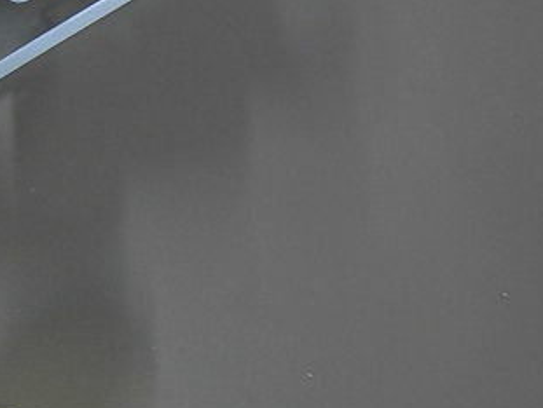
Input: Please determine how far apart the surface at [440, 18] and the surface at [297, 126] are. Roughly is fine. Use a full sentence.
Output: The distance from the surface at [440, 18] to the surface at [297, 126] is 90mm.
Input: Find the distance between the surface at [210, 115] and the camera. Roughly is fine. Use a full sentence.
Output: The distance from the camera to the surface at [210, 115] comes out to 414mm.
Input: depth from camera for the surface at [440, 18]
Roughly is fine. Use a full sentence.
Output: Judging by eye, the surface at [440, 18] is 401mm from the camera.
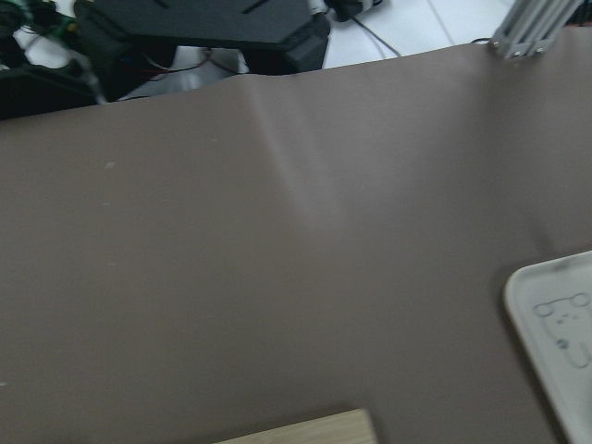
Input: Please determine how far apart the surface at [146, 151] and the surface at [414, 41] are. Roughly is fine. Use a full sentence.
Output: The distance from the surface at [146, 151] to the surface at [414, 41] is 461mm.
Input: Find the distance between the surface at [198, 38] and the camera. Roughly is fine. Use a full sentence.
Output: The distance from the camera to the surface at [198, 38] comes out to 463mm.
Input: depth from camera for the surface at [146, 151]
Roughly is fine. Use a full sentence.
Output: Judging by eye, the surface at [146, 151] is 439mm from the camera.
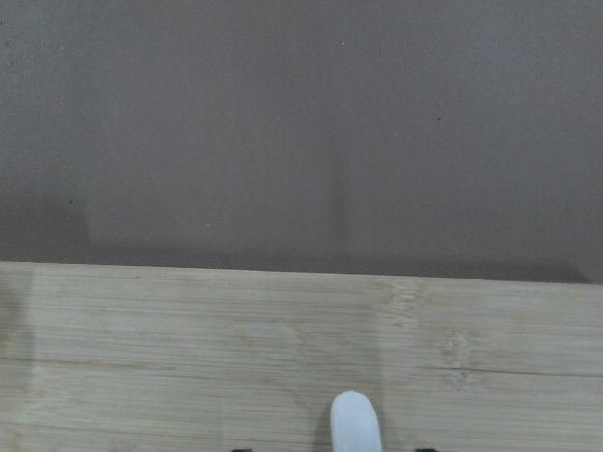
Input: Please determine how far apart the surface at [374, 124] and the surface at [278, 372] are. Roughly is fine. Use a full sentence.
Output: The distance from the surface at [374, 124] to the surface at [278, 372] is 112mm.
Input: Find the distance between the surface at [332, 89] and the camera. Roughly is fine. Use a full sentence.
Output: The distance from the camera to the surface at [332, 89] comes out to 200mm.
Input: depth from camera for the surface at [433, 136]
Roughly is fine. Use a full sentence.
Output: Judging by eye, the surface at [433, 136] is 196mm from the camera.
